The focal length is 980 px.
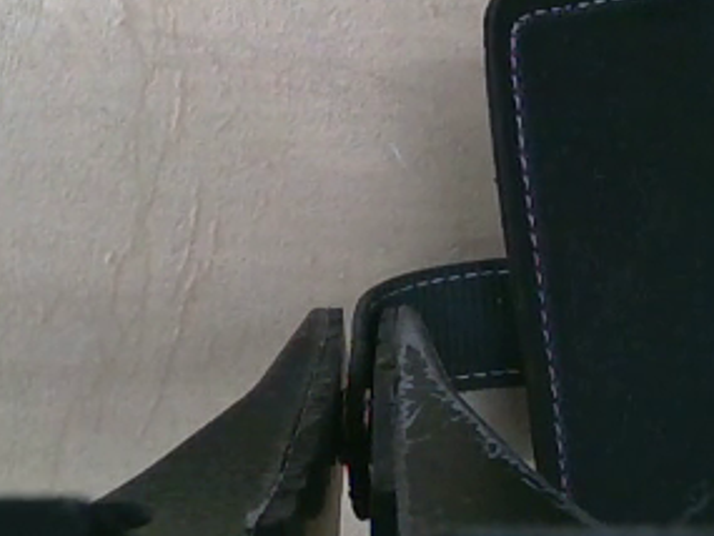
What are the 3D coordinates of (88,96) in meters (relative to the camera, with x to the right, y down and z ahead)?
(-0.048, -0.031, 0.174)

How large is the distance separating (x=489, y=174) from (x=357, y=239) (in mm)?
27

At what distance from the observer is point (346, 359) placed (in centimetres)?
12.3

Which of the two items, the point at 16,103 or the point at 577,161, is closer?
the point at 577,161

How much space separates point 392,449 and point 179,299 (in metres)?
0.101

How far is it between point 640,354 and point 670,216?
0.022 meters

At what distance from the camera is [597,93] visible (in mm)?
139

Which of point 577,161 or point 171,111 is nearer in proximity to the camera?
point 577,161

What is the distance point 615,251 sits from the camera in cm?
14.5

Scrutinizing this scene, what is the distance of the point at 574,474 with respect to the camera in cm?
15.1

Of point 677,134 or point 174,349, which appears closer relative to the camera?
point 677,134

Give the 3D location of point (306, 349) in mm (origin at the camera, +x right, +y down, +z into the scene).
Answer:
(-6, 10, 122)

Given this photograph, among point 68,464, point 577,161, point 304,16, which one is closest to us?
point 577,161

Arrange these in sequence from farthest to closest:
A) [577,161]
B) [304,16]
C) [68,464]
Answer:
[68,464] → [304,16] → [577,161]

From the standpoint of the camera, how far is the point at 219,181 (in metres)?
0.178

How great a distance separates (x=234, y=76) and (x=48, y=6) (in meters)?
0.034

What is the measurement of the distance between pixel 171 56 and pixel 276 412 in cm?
9.1

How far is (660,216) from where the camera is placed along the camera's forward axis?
0.147 m

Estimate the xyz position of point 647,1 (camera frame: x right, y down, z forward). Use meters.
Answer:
(0.043, -0.039, 0.138)

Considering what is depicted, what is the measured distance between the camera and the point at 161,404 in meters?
0.191

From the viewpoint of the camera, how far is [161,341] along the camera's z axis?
7.36 inches

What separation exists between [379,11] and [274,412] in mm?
91

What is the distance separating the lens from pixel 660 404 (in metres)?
0.153
